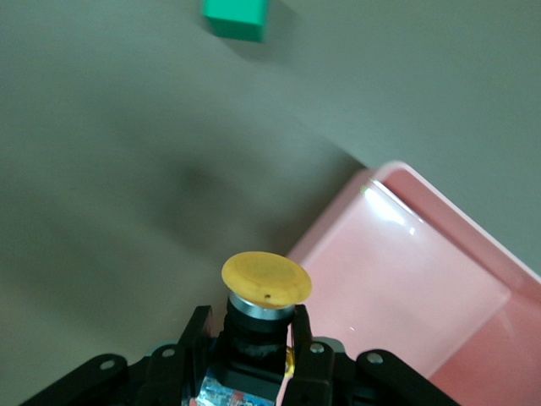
1. Which lies at a shorter distance from the camera: the round orange cap at pixel x=265, y=280 or the green foam cube at pixel x=237, y=18?
the round orange cap
2. What is the distance between the camera and the point at pixel x=110, y=151? Round it.
~14 inches
3. Distance between the round orange cap at pixel x=265, y=280 and the point at pixel x=110, y=151 please
Round it.
~11 inches
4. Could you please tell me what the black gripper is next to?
The black gripper is next to a pink tray.
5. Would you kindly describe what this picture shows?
A black robot gripper at the bottom of the view has a round yellow-topped object between its fingers, with a pink tray to the right and a green block at the top on a plain grey-green surface.
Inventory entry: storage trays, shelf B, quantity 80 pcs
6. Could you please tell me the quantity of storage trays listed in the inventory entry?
80 pcs
7. How far does the spot at x=64, y=204 lie from the point of view of this shot? Round it.
~14 inches
